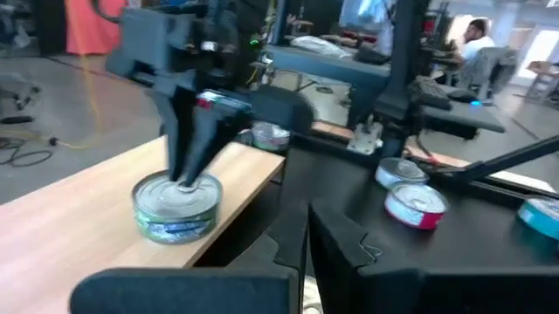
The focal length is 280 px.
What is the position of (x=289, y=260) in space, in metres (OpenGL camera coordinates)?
(0.002, -0.021, -0.060)

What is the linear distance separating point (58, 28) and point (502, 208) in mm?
5177

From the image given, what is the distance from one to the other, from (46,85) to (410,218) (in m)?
3.906

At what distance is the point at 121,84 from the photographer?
351.9 centimetres

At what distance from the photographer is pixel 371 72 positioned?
860mm

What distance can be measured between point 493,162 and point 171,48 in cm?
57.1

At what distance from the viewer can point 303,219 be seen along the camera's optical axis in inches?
3.32

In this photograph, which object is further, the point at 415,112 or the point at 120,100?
the point at 120,100

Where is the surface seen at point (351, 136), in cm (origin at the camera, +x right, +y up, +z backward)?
(16.9, 5.7, -68.6)

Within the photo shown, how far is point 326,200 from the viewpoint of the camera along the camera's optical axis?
456 millimetres

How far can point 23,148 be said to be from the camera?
1.968m

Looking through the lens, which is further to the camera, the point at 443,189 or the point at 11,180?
the point at 11,180

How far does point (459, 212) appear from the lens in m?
0.474

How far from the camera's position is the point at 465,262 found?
36.9 centimetres

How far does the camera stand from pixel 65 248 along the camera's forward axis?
25.0 centimetres

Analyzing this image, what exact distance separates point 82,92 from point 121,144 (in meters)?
1.420

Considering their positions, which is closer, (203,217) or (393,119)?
(203,217)
